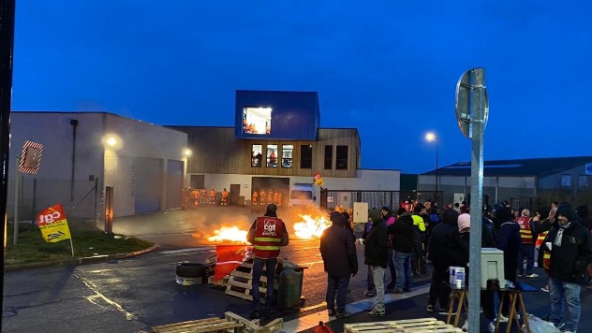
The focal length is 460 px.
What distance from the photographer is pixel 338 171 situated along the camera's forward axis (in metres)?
43.7

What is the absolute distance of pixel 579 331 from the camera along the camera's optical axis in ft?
24.6

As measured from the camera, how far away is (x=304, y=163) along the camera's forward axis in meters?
44.0

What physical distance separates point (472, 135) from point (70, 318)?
23.2 feet

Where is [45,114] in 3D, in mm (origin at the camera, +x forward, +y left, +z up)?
(24398, 13193, 2738)

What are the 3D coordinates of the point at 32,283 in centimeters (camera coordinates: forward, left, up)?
(1047, 597, -266)

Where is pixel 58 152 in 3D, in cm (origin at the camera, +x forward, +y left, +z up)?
(2431, 1246, 71)

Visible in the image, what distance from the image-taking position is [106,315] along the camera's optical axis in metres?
8.04

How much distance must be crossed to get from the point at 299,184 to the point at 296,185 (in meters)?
0.46

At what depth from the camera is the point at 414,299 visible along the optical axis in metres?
9.65

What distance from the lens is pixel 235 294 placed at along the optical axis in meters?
9.54

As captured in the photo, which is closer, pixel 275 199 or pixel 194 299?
pixel 194 299

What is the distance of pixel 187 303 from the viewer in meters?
9.04

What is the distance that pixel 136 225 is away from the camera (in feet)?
76.1

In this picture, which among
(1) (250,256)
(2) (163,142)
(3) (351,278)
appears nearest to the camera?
(1) (250,256)

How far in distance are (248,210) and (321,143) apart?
39.3 feet

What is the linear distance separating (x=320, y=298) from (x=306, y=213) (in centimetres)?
1685

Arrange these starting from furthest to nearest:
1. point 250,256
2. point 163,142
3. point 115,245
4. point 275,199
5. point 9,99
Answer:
point 275,199, point 163,142, point 115,245, point 250,256, point 9,99

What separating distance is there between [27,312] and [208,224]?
17.7 metres

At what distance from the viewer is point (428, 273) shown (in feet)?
41.9

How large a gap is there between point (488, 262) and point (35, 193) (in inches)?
832

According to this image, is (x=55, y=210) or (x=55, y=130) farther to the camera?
(x=55, y=130)

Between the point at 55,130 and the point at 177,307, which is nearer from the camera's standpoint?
the point at 177,307
